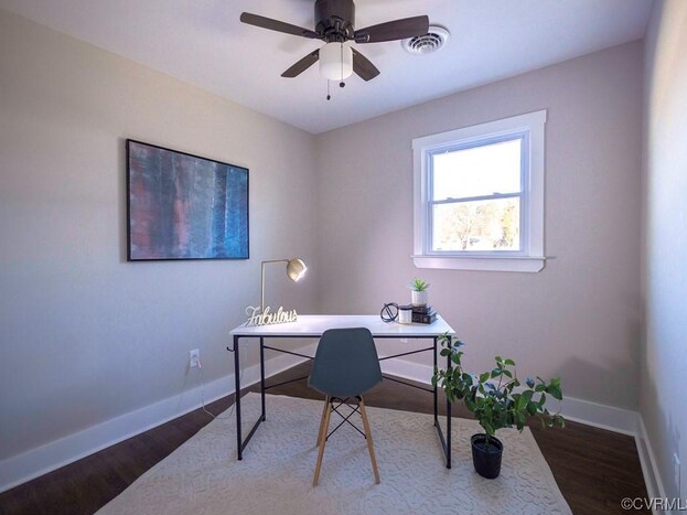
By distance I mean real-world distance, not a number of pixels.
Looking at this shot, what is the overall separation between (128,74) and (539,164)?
9.98ft

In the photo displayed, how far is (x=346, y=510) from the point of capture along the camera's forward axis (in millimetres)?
1558

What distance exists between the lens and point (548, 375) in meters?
2.43

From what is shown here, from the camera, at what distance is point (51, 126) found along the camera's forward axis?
6.23 feet

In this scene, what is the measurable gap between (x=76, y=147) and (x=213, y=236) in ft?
3.45

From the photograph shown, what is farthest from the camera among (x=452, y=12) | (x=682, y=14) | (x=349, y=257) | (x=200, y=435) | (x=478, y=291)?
(x=349, y=257)

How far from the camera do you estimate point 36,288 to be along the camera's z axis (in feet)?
6.10

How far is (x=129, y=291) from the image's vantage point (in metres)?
2.26

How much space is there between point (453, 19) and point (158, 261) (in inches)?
100

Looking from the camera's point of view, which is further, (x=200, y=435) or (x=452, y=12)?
(x=200, y=435)

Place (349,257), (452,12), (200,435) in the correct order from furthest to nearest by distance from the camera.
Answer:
(349,257) > (200,435) > (452,12)

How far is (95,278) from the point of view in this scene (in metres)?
2.09

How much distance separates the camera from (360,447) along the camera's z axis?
205 centimetres

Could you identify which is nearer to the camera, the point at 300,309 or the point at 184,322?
the point at 184,322

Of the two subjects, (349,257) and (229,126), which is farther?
(349,257)

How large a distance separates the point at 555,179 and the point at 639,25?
964 millimetres

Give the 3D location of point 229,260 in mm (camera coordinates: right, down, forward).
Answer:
(-1031, 28, 2893)

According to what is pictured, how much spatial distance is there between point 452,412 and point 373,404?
62 centimetres

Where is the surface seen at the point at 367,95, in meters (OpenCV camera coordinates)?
(0.21, -1.42, 2.77)

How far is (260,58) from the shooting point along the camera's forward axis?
7.27 ft

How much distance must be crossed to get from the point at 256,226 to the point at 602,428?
3.17 meters

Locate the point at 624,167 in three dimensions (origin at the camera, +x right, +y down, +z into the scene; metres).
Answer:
(1.88, -0.61, 2.11)

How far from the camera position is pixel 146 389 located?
7.70 feet
